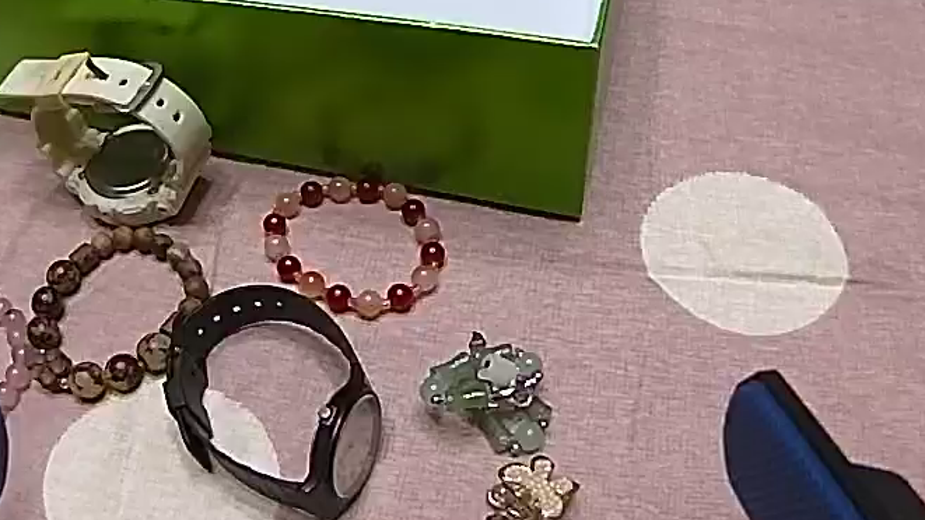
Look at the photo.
How much is the width of the cream watch? [centimetres] Tell me briefly.
Answer:
That'd be about 6.8 cm.
Which of the gold flower charm at (533, 496) and the cream watch is the camera farther from? Tell me briefly.
Answer:
The cream watch is further.
